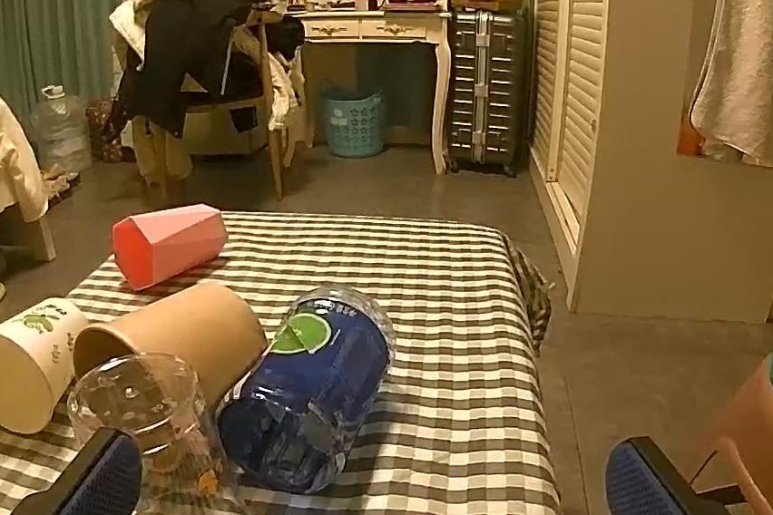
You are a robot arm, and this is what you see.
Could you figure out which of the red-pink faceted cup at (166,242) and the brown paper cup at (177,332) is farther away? red-pink faceted cup
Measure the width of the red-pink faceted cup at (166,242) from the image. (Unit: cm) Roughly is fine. 6
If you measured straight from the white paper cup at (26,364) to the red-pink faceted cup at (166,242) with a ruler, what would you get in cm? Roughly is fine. 19
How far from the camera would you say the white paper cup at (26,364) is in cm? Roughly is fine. 28
